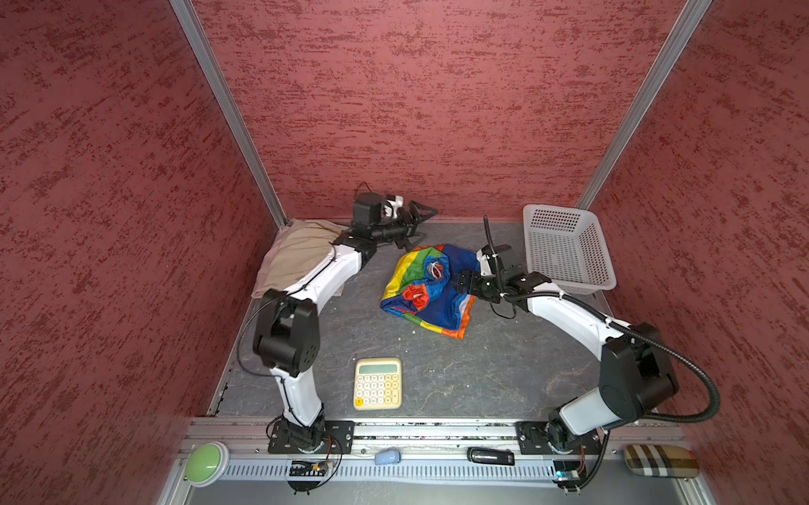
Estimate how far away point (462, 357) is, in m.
0.891
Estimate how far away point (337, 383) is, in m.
0.840
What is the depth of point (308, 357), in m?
0.519
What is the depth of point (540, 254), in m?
1.138
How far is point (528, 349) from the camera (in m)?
0.916
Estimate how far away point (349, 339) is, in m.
0.921
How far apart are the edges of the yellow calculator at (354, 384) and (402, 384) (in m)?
0.129
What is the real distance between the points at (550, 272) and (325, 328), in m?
0.791
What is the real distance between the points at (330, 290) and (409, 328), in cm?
43.0
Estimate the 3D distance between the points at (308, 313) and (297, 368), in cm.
9.6
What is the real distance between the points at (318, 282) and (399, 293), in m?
0.422
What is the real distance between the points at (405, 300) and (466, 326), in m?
0.204
